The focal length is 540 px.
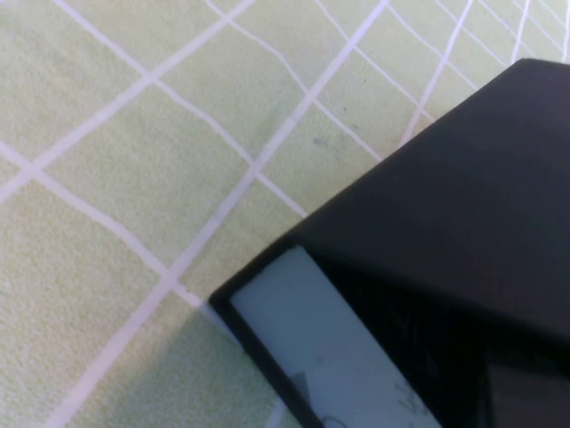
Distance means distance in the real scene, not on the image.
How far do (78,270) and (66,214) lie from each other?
0.014 meters

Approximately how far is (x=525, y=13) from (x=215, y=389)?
34.6 cm

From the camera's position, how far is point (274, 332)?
0.403 ft

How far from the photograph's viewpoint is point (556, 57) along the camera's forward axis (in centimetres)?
35.2

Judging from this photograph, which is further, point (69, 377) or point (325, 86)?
point (325, 86)

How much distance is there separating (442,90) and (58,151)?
0.181 metres

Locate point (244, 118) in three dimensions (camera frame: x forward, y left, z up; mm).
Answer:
(168, 11, 32)

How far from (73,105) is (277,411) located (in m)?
0.091

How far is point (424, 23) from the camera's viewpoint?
0.910 ft

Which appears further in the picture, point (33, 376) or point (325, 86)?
point (325, 86)

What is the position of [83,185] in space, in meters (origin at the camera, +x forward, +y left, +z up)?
(0.128, 0.047, 0.008)

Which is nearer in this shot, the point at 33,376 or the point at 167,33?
the point at 33,376

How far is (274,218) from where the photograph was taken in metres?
0.156

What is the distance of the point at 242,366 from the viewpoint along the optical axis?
129mm

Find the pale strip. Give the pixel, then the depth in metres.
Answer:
(313, 343), 0.117 metres

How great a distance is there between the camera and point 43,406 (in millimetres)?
103

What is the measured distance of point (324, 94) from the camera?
0.197 meters

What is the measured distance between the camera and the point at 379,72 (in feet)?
0.741
